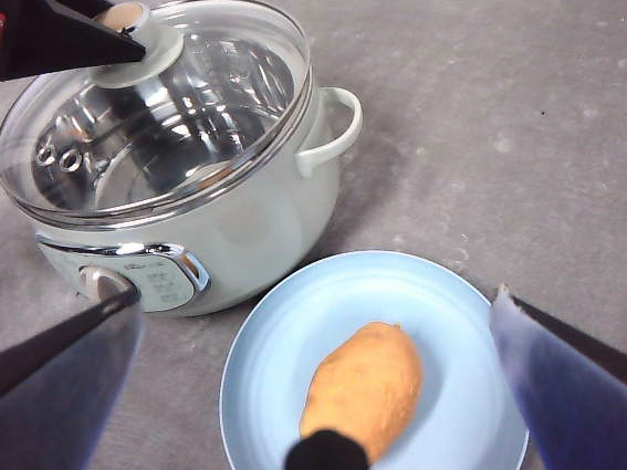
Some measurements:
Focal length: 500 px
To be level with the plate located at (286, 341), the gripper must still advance 19.8 cm.
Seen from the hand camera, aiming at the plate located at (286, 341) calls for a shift down.
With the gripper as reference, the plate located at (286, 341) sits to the left.
